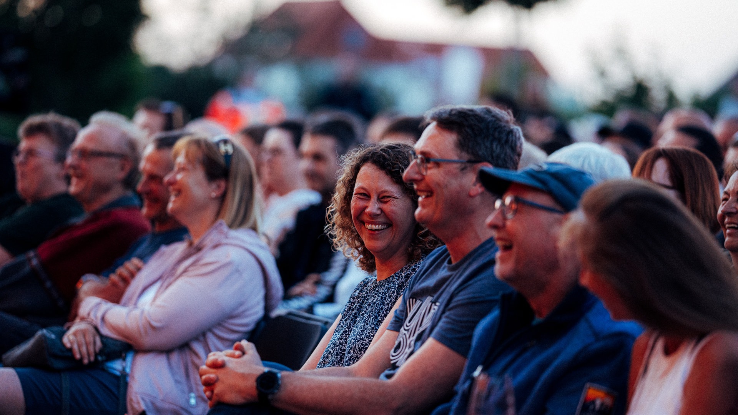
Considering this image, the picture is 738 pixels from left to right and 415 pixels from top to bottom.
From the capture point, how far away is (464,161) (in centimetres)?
268

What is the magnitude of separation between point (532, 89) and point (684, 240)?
646 inches

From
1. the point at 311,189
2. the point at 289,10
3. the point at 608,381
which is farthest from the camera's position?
the point at 289,10

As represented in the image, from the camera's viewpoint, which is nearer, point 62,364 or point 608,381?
point 608,381

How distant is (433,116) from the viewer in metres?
2.83

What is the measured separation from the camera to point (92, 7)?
16219 millimetres

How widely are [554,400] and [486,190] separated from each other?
86cm

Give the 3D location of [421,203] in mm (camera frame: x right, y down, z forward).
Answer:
(198, -14, 2746)

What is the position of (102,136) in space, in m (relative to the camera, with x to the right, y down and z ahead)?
(-2.03, -0.54, 5.59)

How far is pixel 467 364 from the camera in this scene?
91.5 inches

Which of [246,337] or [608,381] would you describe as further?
[246,337]

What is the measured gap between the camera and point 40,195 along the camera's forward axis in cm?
604

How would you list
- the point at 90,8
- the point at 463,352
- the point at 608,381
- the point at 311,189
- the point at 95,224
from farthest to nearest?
the point at 90,8 → the point at 311,189 → the point at 95,224 → the point at 463,352 → the point at 608,381

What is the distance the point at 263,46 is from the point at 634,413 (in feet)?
93.2

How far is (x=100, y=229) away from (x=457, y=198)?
3314mm

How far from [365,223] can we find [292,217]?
2.77 meters

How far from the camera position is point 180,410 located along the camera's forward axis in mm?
3713

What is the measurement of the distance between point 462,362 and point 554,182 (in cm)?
69

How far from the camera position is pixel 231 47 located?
27.5 meters

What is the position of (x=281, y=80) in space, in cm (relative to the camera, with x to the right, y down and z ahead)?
(-391, -568, 3281)

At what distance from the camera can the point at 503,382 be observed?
5.45 feet

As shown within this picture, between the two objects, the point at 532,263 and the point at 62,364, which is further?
the point at 62,364

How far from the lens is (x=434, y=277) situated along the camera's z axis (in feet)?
9.12
